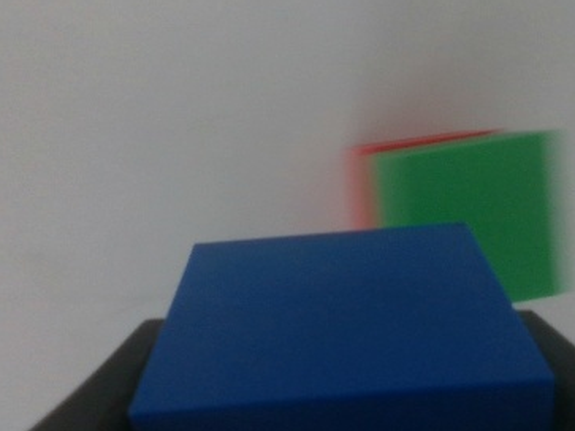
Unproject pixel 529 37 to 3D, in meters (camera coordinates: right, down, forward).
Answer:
(0.106, -0.078, 0.305)

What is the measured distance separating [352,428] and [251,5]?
24.0cm

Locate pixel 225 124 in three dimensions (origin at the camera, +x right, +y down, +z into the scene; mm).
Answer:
(-26, -39, 306)

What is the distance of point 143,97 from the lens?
0.998 feet

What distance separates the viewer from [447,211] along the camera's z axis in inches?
8.35

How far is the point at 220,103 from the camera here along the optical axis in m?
0.30

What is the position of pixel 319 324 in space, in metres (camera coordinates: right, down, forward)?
(0.005, 0.016, 0.108)

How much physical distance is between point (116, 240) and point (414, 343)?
8.90 inches

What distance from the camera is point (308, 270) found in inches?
4.97

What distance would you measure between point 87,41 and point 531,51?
18.9 centimetres

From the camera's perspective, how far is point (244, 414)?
0.304ft

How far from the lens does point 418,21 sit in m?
0.30

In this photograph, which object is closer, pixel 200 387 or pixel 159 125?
pixel 200 387

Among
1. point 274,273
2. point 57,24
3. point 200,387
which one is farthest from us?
point 57,24

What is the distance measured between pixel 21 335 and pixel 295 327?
0.769 ft

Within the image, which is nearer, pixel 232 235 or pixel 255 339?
pixel 255 339

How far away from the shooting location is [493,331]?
0.10 m

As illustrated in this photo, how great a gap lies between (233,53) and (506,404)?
0.23m

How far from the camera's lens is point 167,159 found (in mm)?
306

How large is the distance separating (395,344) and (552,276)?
0.13 meters

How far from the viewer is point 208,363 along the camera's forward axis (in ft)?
0.33

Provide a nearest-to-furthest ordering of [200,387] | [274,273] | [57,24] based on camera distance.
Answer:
[200,387] < [274,273] < [57,24]
